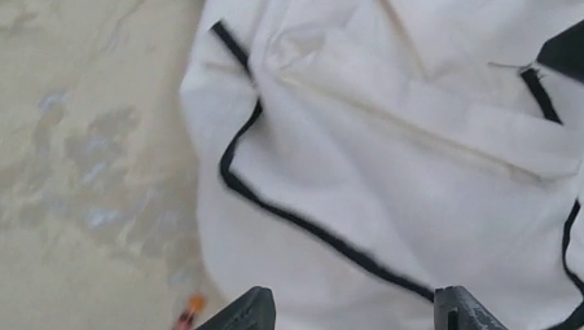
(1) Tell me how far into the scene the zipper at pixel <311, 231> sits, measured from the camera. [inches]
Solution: approx. 14.9 in
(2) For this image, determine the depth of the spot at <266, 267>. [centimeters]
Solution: approx. 40.6 cm
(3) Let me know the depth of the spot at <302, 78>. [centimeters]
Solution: approx. 40.8 cm
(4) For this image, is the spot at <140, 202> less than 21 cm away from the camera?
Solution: no
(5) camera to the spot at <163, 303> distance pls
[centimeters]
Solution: approx. 39.9 cm
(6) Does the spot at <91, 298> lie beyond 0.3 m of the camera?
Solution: yes
